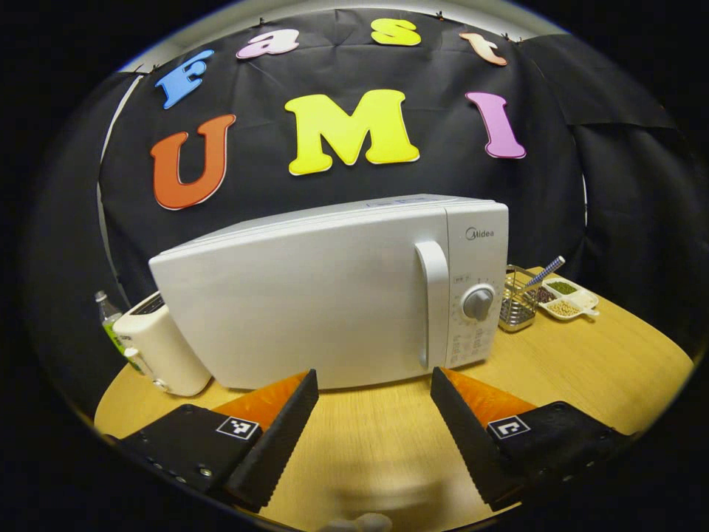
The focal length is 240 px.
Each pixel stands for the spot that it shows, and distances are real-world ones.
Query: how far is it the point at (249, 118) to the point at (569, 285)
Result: Close to 0.949 metres.
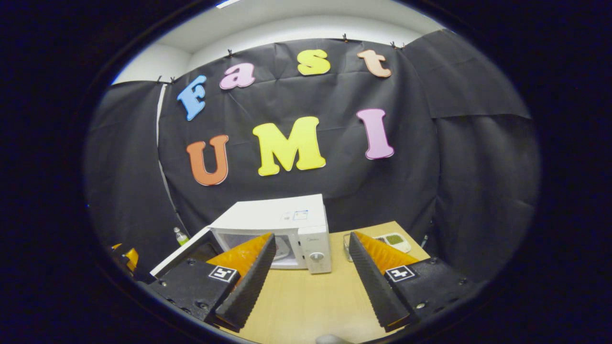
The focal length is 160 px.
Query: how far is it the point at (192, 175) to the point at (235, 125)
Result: Close to 0.488 metres.
